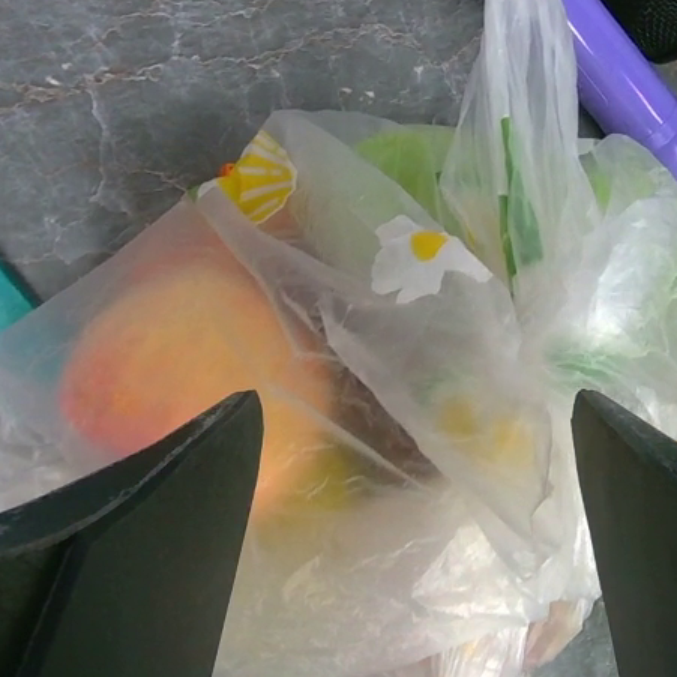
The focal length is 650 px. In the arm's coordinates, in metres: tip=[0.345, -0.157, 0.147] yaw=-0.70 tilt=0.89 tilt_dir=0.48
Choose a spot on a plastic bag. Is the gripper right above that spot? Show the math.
Plastic bag: at (416, 278)
Where the gripper would land: (409, 399)
Error right in the image ≈ 0.007 m
Error up in the image ≈ 0.028 m
Image right, in the arm's axes = (cos(yaw), sin(yaw)) = (cos(-0.70), sin(-0.70)) = (0.765, -0.644)
Image up, in the arm's axes = (-sin(yaw), cos(yaw)) = (0.644, 0.765)
Move = error right × image right + error up × image up = 0.007 × (0.765, -0.644) + 0.028 × (0.644, 0.765) = (0.023, 0.017) m
Goal = tip + move = (0.345, -0.157) + (0.023, 0.017) = (0.368, -0.140) m
Distance to move = √(0.023² + 0.017²) = 0.029 m
Lined up (within 0.02 m)? 0.029 ≥ 0.02, so no
